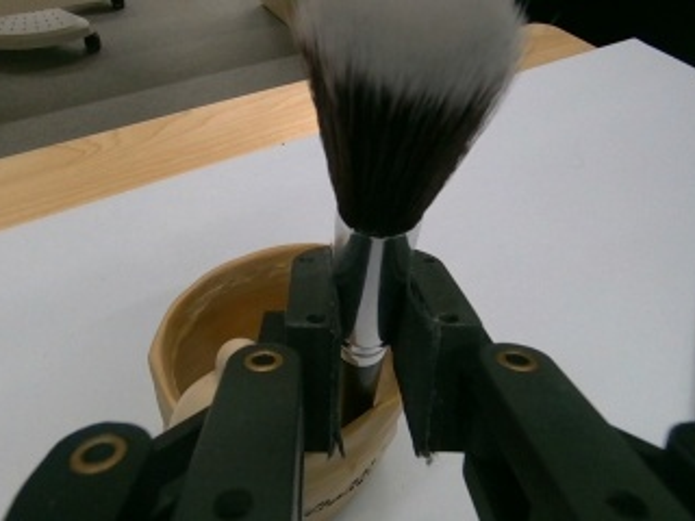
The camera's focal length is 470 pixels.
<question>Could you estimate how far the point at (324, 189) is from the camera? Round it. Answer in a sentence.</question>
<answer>The range from the camera to the point at (324, 189) is 29 cm.</answer>
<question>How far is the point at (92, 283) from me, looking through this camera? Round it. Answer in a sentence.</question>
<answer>In camera coordinates, the point at (92, 283) has a depth of 23 cm.</answer>
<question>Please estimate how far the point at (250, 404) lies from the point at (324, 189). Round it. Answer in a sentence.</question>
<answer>The segment joining the point at (250, 404) and the point at (324, 189) has a length of 24 cm.</answer>
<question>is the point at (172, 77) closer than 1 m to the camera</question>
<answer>no</answer>
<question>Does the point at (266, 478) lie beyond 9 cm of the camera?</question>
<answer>no</answer>
